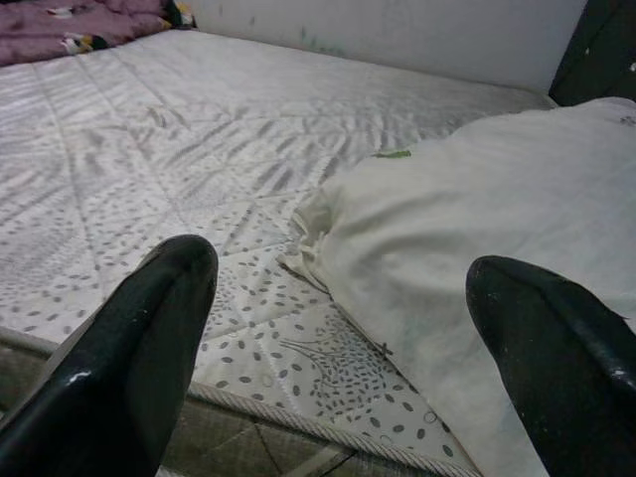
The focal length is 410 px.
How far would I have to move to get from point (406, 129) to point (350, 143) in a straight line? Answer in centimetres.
18.1 cm
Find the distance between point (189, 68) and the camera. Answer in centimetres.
103.6 cm
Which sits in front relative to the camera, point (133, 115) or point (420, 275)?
point (420, 275)
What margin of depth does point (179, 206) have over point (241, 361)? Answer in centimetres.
17.3 cm
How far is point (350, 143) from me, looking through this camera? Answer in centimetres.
75.2 cm
